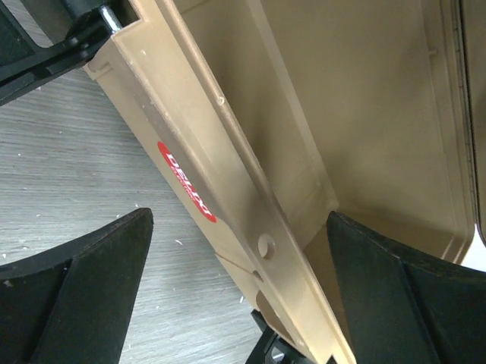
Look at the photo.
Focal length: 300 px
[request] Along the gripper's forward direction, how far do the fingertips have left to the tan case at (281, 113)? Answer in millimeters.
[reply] Close to 192 mm.
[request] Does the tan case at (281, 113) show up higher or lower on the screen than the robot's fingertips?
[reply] In the picture, the tan case at (281, 113) appears higher than the robot's fingertips.
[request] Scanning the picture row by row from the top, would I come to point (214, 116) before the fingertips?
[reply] Yes.
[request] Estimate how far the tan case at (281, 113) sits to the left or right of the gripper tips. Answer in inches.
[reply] My estimate is 1.8 in to the right.
